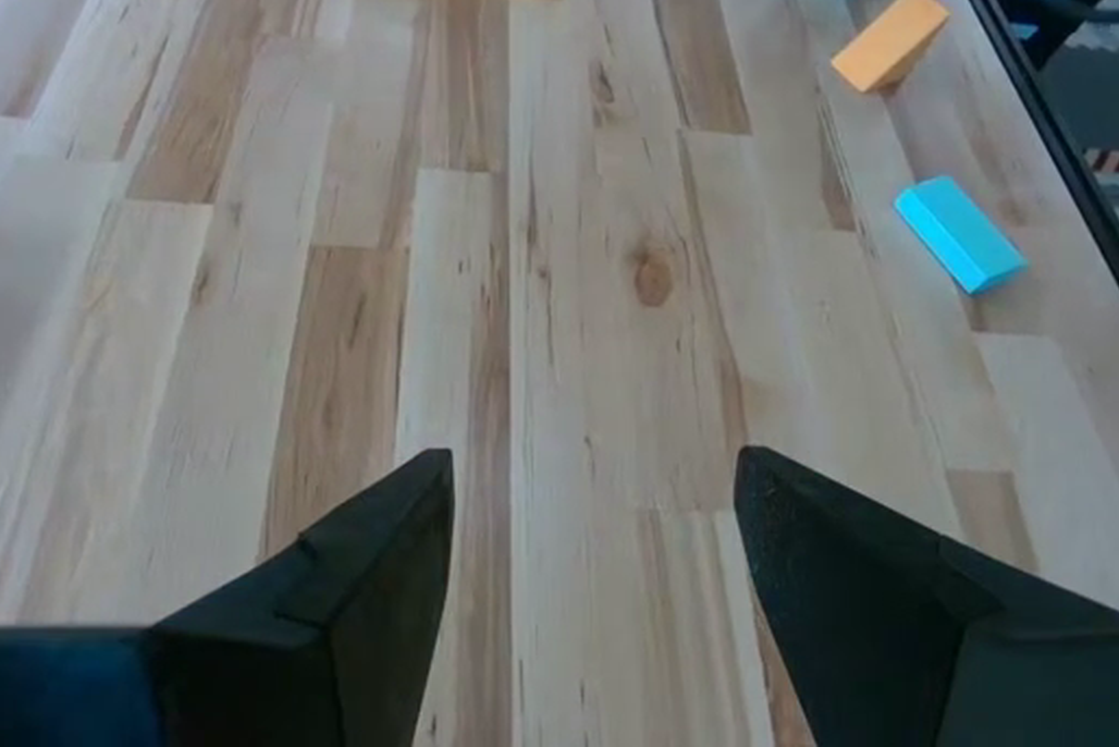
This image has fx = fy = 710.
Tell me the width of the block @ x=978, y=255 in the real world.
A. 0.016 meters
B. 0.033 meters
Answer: B
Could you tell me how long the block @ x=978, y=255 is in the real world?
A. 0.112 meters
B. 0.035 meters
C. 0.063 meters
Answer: C
